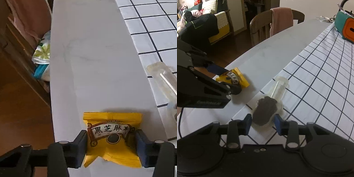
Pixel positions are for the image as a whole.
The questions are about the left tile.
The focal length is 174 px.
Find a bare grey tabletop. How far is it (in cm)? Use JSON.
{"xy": [89, 42], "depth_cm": 24.3}
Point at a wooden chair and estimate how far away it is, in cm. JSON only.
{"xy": [15, 32], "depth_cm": 45.8}
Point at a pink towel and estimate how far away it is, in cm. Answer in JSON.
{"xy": [24, 4], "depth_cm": 45.5}
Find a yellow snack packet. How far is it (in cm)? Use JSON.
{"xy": [112, 139], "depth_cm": 14.0}
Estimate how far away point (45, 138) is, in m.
0.970
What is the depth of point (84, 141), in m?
0.127
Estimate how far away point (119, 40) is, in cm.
23.9
